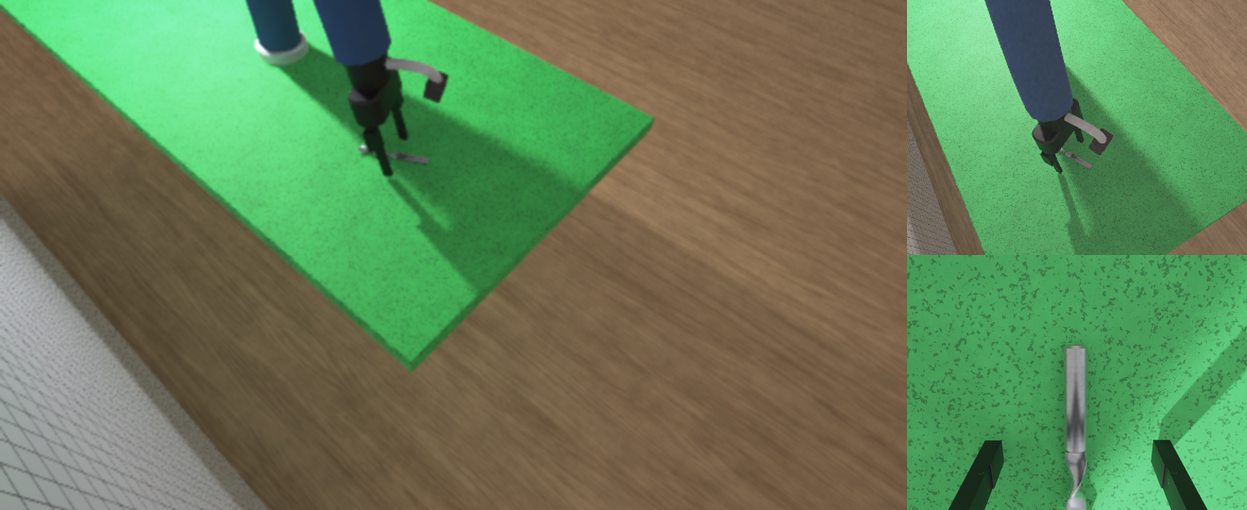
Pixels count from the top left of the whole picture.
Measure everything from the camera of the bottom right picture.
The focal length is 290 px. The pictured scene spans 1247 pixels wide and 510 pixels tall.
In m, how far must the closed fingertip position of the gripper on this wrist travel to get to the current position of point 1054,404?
0.03

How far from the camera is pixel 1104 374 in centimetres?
13.7

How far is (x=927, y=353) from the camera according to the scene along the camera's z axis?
13.6cm

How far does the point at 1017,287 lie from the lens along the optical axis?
129 millimetres

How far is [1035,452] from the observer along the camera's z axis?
14.6 cm

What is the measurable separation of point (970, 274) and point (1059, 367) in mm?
57

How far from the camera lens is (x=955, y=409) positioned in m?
0.14

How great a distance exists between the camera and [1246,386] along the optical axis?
0.452 ft

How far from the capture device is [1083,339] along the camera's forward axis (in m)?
0.13

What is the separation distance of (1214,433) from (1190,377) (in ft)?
0.10

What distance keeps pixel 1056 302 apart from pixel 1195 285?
6.2 cm

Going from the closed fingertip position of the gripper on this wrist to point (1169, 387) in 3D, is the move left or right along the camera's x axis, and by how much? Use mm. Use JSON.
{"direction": "right", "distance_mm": 44}

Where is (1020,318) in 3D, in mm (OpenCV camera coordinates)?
(-26, -29, 132)

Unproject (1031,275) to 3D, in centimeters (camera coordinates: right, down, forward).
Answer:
(-2.0, -4.7, 12.8)

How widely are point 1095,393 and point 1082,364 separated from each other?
2.0cm

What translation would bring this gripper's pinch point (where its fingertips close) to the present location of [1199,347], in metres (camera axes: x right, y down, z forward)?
(0.056, -0.049, -0.006)

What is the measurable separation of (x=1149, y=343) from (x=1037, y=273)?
0.194 feet

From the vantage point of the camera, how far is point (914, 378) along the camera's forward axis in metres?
0.14

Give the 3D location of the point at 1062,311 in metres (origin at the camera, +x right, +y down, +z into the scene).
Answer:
(-0.007, -0.032, 0.131)

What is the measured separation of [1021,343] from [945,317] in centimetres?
3.6

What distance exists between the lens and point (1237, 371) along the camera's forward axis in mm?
136
